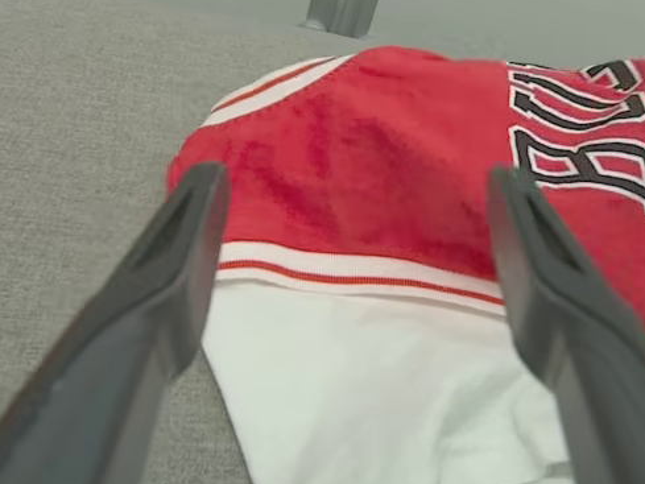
In the real scene, the point at 400,435 and the point at 149,310 are separated by 137 mm, point to point.
In the real scene, the point at 144,309 and the point at 640,364 are separated by 56 mm, point to point.
In the real scene, the point at 533,32 and the point at 96,182 are separated by 676 mm, point to point.
The depth at the point at 149,310 is 78 mm.
The distance from the camera to the point at 96,182 is 264 mm.
The point at 400,435 sits 198 mm from the camera.
From the lens, the point at 533,32 is about 783 mm away.
